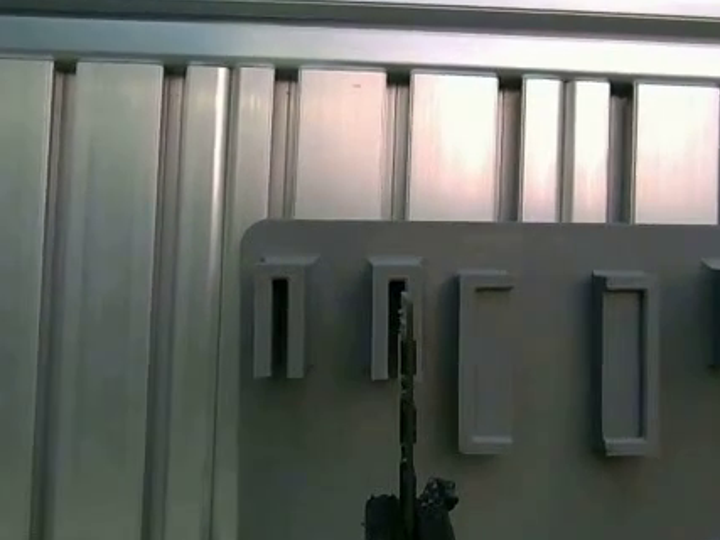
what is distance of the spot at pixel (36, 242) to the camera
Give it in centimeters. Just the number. 23.0
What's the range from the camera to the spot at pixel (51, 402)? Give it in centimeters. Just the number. 23.2
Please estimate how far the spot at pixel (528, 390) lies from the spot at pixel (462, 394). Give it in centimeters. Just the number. 2.6
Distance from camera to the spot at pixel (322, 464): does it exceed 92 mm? Yes
